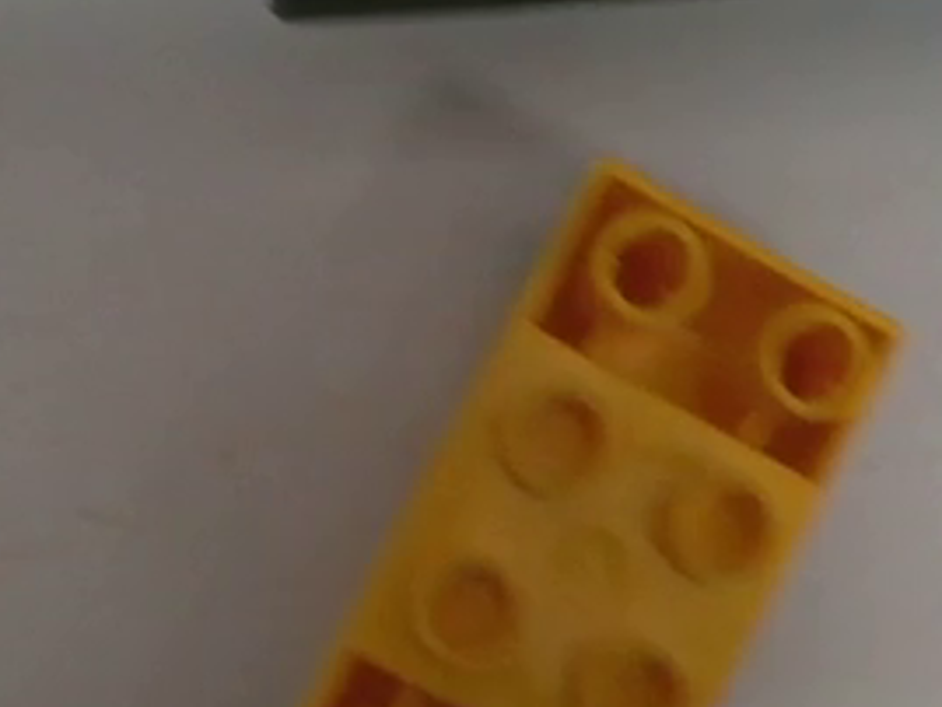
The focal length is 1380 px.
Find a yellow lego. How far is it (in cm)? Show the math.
Location: (604, 526)
Edges: (424, 482), (740, 650)
Size in the image = √((740 - 424)² + (650 - 482)²) = 358 px
Actual size ≈ 3.1 cm
Distance from the camera = focal length × actual size / size in the image = 1380 × 3.1 / 358 = 11.9 cm
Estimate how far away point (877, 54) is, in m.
0.139
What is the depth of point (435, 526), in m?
0.115
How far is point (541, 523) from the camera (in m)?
0.116
